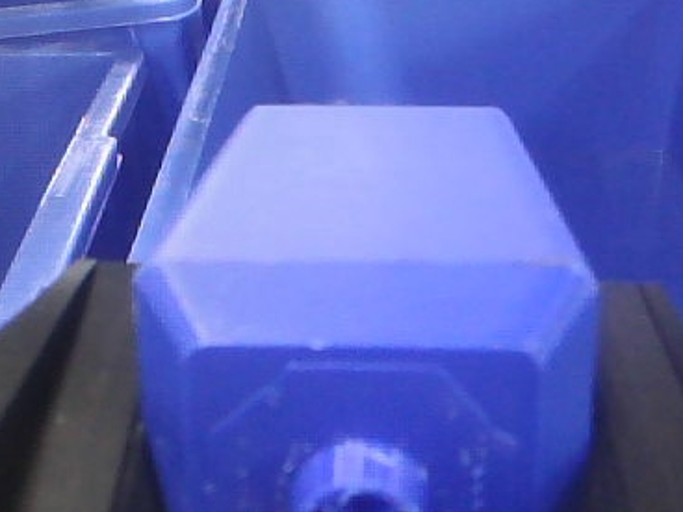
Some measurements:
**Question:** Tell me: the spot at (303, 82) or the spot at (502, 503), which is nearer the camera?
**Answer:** The spot at (502, 503).

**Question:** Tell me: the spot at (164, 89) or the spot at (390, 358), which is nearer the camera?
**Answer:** The spot at (390, 358).

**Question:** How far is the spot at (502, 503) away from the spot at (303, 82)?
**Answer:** 0.629 m.

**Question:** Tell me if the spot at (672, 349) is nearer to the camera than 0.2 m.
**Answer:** Yes.

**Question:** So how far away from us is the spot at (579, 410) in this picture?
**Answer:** 0.084 m.

